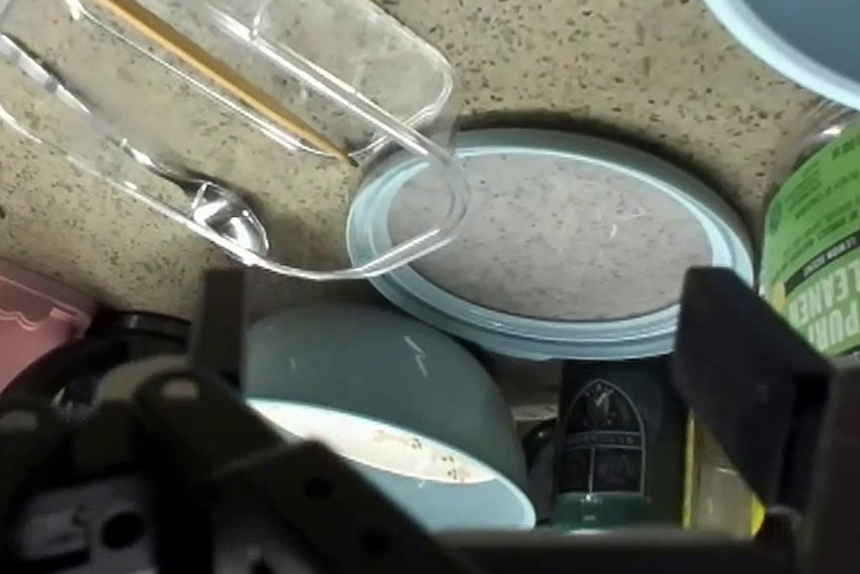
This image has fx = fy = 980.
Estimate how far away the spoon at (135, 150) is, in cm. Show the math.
True size ≈ 14.7 cm
Endpoints: (28, 77), (268, 242)
Size in the image = √((268 - 28)² + (242 - 77)²) = 291 px
Depth = focal length · true size / size in the image = 980 · 14.7 / 291 = 49.5 cm
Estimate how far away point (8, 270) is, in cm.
66.3
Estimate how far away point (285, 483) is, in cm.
9.6
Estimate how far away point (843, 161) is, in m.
0.34
